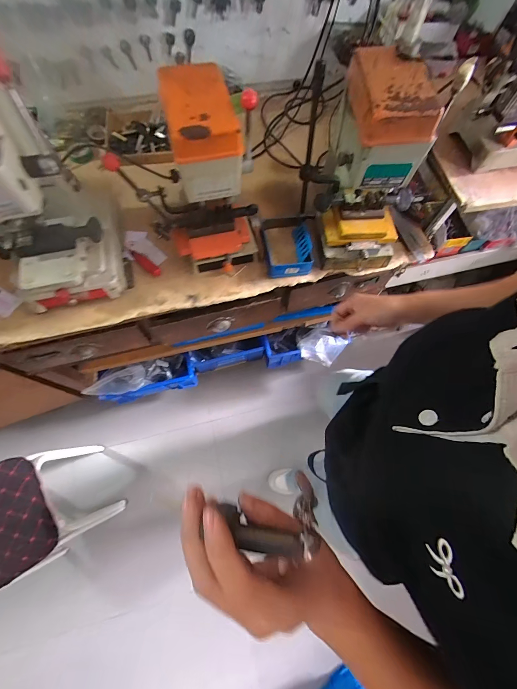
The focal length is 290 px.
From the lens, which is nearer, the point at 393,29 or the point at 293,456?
the point at 393,29

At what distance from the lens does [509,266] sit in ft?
3.902

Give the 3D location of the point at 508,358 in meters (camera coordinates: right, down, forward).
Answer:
(0.144, 0.008, 0.165)

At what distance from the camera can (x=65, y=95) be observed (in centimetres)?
79.5

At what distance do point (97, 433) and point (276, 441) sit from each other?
30.54 inches

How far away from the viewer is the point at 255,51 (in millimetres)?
801

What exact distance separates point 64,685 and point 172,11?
6.867 ft

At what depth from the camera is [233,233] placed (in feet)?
2.104

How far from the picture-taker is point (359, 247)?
652mm

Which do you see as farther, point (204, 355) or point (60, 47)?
point (204, 355)

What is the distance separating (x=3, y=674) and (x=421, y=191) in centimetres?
213.7

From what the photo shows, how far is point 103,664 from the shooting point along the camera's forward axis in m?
1.062

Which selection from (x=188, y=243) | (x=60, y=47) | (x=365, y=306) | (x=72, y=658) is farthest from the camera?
(x=72, y=658)

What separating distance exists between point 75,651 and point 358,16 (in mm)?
2266

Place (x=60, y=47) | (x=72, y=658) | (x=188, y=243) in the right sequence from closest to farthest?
(x=188, y=243) < (x=60, y=47) < (x=72, y=658)

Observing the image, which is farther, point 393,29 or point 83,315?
point 393,29

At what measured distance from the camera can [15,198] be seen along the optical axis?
42.9 cm

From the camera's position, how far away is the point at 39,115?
2.628 feet

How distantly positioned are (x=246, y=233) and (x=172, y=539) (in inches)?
47.72

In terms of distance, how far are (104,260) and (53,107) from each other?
0.574 m

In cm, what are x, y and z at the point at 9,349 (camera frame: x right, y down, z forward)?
(-54.9, 1.2, 63.4)

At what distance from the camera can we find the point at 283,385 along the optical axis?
132.3cm

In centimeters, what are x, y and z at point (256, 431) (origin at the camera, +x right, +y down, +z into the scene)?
(-0.7, 38.0, 126.0)
